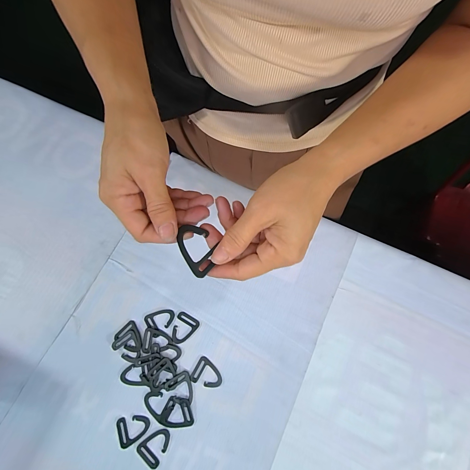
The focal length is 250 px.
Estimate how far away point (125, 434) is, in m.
0.348
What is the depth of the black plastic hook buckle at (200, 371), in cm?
36.7
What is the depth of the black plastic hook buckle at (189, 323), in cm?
38.5
